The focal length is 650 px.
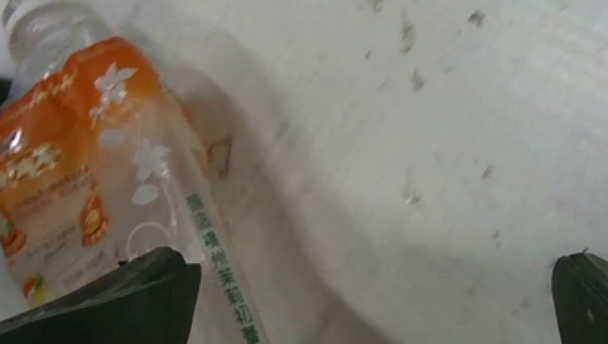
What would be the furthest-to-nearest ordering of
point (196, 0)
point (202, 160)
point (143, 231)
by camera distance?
point (196, 0)
point (202, 160)
point (143, 231)

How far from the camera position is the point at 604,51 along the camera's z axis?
0.146 m

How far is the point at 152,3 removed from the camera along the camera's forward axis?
0.814ft

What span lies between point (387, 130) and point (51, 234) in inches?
3.84

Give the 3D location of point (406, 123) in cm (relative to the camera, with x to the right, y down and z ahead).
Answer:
(2.9, -1.3, 17.7)

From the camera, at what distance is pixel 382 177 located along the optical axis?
180 millimetres

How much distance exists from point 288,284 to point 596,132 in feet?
0.326

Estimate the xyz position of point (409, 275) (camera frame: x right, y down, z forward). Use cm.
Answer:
(2.9, 2.8, 17.2)

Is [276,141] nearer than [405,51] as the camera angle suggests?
No

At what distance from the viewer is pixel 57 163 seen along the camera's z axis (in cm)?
18.9

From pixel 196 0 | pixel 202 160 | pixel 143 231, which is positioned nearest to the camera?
pixel 143 231

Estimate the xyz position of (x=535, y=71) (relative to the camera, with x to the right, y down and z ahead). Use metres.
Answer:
(0.057, -0.025, 0.156)

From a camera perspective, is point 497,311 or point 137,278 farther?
point 497,311

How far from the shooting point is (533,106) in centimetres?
15.6

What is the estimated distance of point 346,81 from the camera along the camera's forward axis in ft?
0.627

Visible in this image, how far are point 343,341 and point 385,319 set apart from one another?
0.61 inches

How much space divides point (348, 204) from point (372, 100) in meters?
0.030

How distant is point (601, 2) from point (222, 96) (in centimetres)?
12.3

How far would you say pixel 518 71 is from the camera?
15.9 centimetres

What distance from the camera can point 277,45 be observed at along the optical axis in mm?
208

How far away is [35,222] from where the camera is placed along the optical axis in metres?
0.191

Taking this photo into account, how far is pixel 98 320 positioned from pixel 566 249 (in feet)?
0.338
